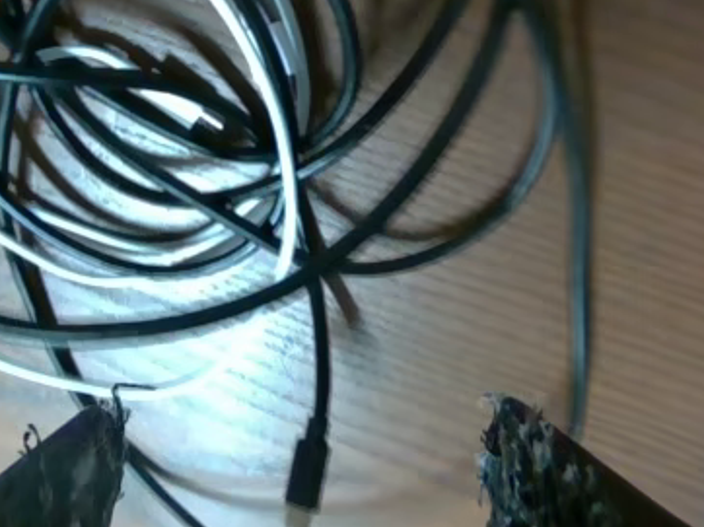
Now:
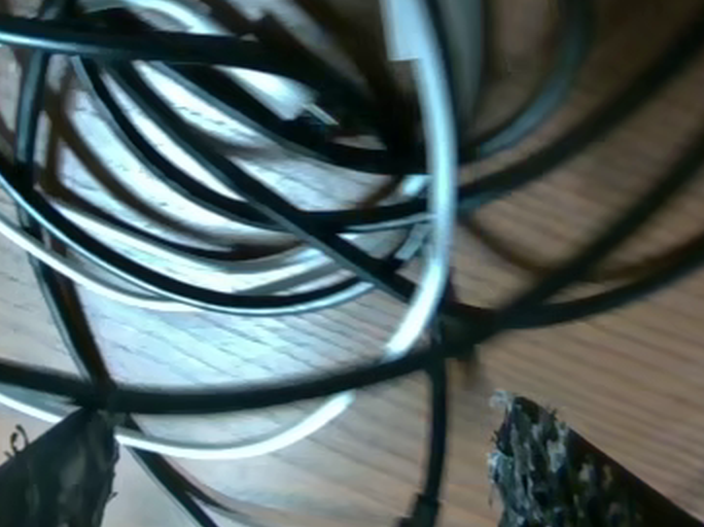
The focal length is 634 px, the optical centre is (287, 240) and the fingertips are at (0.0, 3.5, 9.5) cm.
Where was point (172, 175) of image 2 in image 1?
[109, 177]
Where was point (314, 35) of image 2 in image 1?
[203, 70]
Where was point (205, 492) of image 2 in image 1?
[155, 462]
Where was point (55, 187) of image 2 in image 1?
[25, 192]
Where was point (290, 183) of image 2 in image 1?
[196, 178]
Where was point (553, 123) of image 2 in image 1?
[351, 114]
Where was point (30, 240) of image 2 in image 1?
[6, 236]
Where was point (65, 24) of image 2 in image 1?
[26, 64]
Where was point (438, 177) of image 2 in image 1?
[281, 152]
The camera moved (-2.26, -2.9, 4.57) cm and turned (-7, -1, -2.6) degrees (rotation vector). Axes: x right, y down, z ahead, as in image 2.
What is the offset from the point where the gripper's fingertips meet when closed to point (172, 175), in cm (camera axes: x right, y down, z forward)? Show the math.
Same point in image 1: (109, 177)
Lens distortion: small
With the camera's turn undone = (109, 177) rotated by (7, 1, 2.6) degrees = (122, 90)
Parallax in y = 90 − 175 = -85 px
Pixels from centre = 90 − 240 = -150 px
Depth = (focal length × move down − pixels from centre × move ahead) / parallax = (634 × (-2.9) − (-150) × 4.57) / (-85) = (-1838.6 − (-685.5)) / (-85) = -1153.1 / (-85) = 13.6 cm
Right of the camera = (x − centre x) × depth / focal length = (172 − 287) × 13.6 / 634 = -2.5 cm
Down from the camera = (y − centre y) × depth / focal length = (175 − 240) × 13.6 / 634 = -1.4 cm
Offset = (right, down, depth) − fingertips = (-2.5, -1.4, 13.6) − (0.0, 3.5, 9.5) = (-2.5, -4.9, 4.1) cm
If I closed now, would that point be between the fingertips? no
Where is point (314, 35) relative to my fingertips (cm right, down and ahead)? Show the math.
Same point in image 1: (203, 70)
Lens distortion: small
With the camera's turn undone = (203, 70) rotated by (7, 1, 2.6) degrees = (221, -19)
Parallax in x = 221 − 314 = -93 px
Pixels from centre = 221 − 287 = -66 px
Depth = (focal length × move right − pixels from centre × move ahead) / parallax = (634 × (-2.26) − (-66) × 4.57) / (-93) = (-1432.84 − (-301.62)) / (-93) = -1131.22 / (-93) = 12.2 cm
Right of the camera = (x − centre x) × depth / focal length = (314 − 287) × 12.2 / 634 = 0.5 cm
Down from the camera = (y − centre y) × depth / focal length = (35 − 240) × 12.2 / 634 = -3.9 cm
Offset = (right, down, depth) − fingertips = (0.5, -3.9, 12.2) − (0.0, 3.5, 9.5) = (0.5, -7.4, 2.7) cm
If I closed now, would that point be between the fingertips? no
